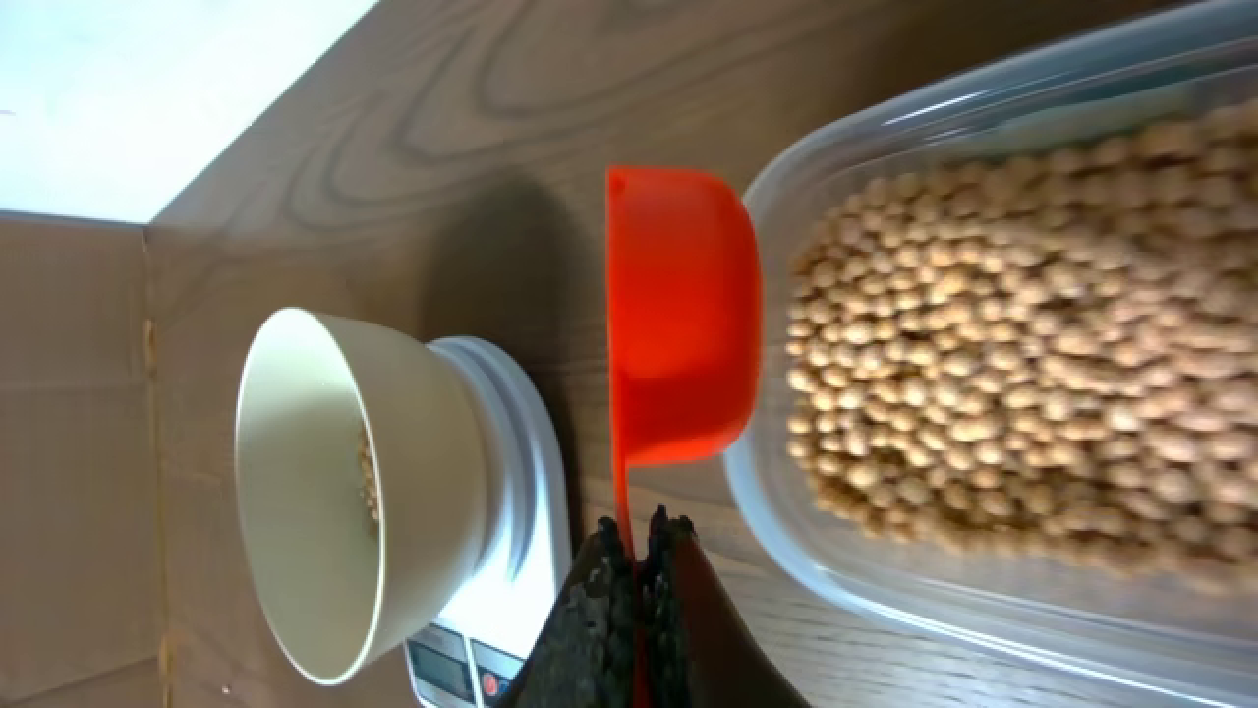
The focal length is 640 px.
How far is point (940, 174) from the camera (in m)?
0.148
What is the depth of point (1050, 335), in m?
0.142
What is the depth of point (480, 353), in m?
0.326
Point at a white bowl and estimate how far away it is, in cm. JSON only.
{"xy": [350, 587], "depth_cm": 33.4}
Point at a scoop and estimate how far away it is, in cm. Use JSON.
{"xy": [683, 264], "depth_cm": 10.1}
